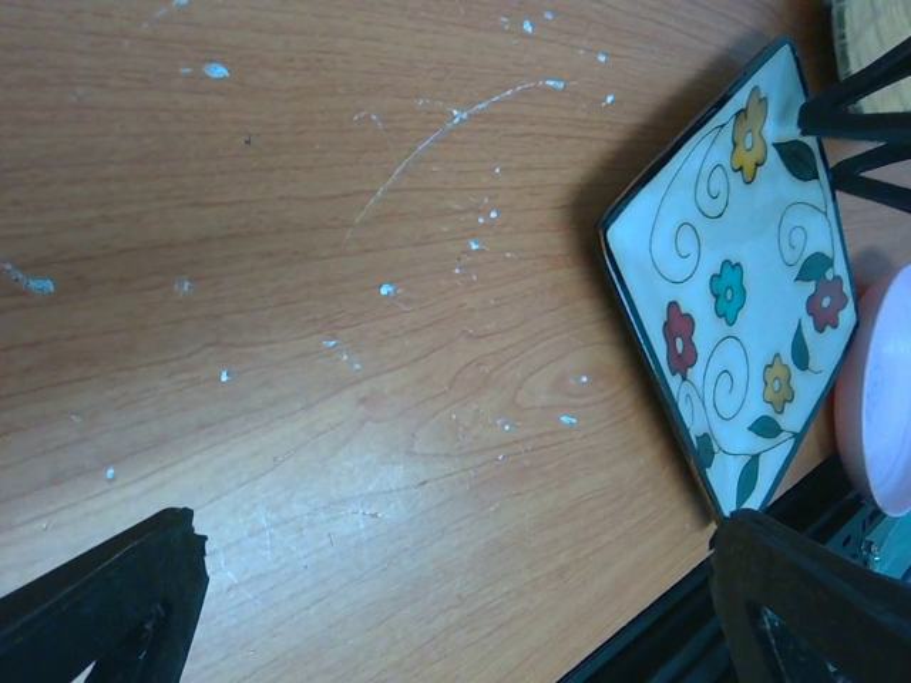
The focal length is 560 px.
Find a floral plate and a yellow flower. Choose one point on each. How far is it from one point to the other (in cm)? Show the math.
Floral plate: pixel (726, 255), depth ≈ 29.6 cm
Yellow flower: pixel (748, 155), depth ≈ 30.3 cm
Gap in the image plane ≈ 5.8 cm
Depth gap = 30.3 - 29.6 = 0.7 cm
Total distance = √(gap in the image plane² + depth gap²) = √(5.8² + 0.7²) = 5.8 cm
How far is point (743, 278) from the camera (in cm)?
30.8
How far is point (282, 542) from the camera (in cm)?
17.1
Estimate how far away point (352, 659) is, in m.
0.187
